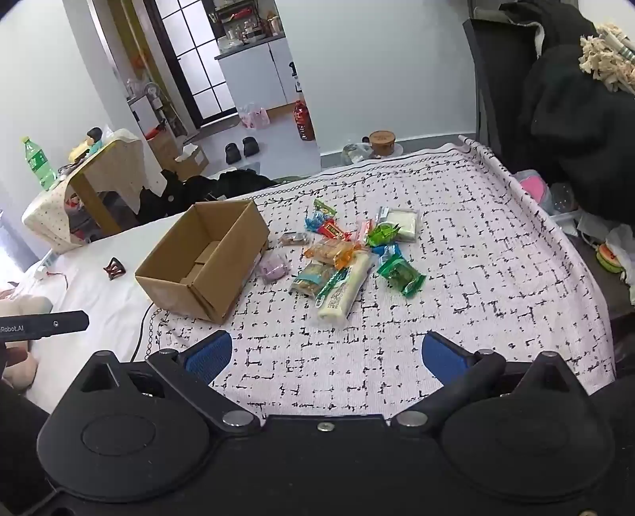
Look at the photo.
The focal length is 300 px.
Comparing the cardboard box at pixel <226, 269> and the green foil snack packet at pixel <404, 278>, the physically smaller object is the green foil snack packet.
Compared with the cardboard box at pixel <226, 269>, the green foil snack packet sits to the right in the photo.
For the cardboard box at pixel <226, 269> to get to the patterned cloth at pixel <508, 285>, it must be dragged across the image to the right.
